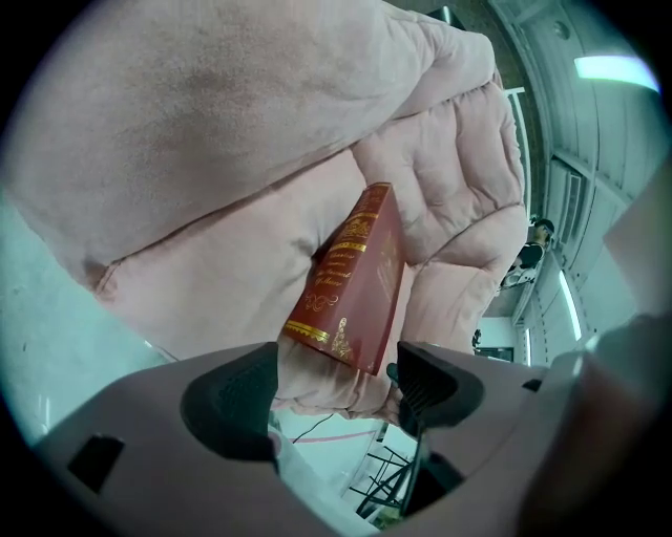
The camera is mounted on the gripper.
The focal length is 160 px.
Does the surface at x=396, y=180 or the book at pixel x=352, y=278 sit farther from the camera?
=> the surface at x=396, y=180
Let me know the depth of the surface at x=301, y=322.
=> approx. 12.9 cm
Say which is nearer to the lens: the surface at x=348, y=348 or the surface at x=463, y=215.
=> the surface at x=348, y=348
